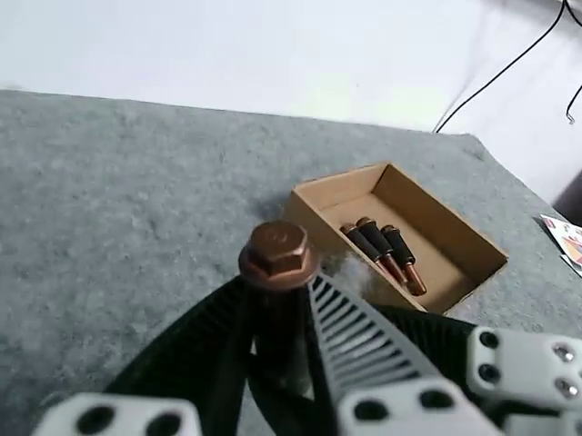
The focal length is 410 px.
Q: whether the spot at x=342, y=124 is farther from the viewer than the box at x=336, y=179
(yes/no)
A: yes
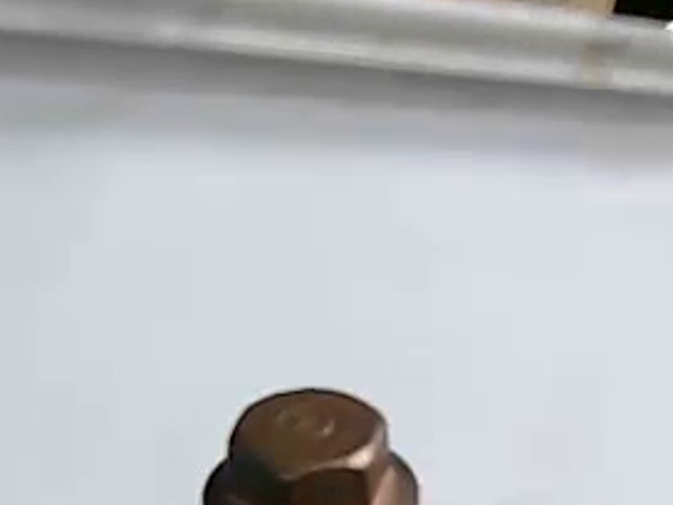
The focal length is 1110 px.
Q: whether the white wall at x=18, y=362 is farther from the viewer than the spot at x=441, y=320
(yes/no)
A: no
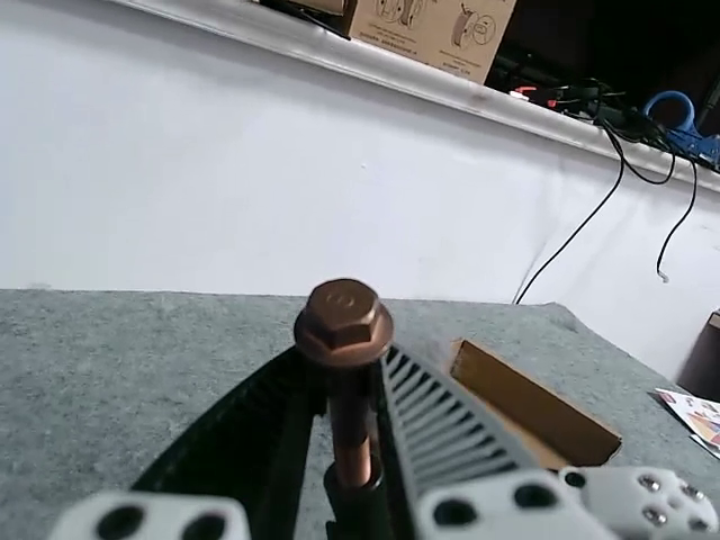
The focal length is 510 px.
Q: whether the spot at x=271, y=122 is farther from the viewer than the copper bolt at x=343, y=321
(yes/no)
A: yes
